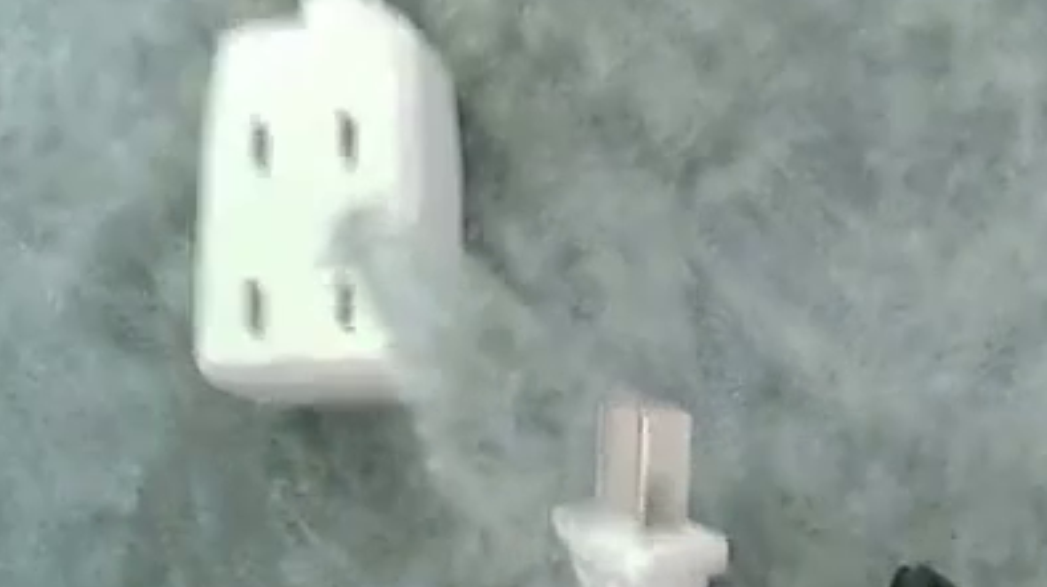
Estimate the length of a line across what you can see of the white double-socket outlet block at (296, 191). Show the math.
Physical span ≈ 3.3 cm
Opposite edges: (199, 185), (459, 202)
Span in pixels = √((459 − 199)² + (202 − 185)²) = 261 px
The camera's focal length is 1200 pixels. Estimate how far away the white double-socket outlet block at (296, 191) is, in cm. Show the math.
Distance from the camera = focal length × physical span ÷ span in pixels = 1200 × 3.3 ÷ 261 = 15.2 cm
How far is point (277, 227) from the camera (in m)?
0.153
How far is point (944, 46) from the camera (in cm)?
16.1
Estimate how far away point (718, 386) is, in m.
0.160
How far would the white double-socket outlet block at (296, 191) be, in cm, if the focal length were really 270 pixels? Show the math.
Distance from the camera = focal length × physical span ÷ span in pixels = 270 × 3.3 ÷ 261 = 3.4 cm
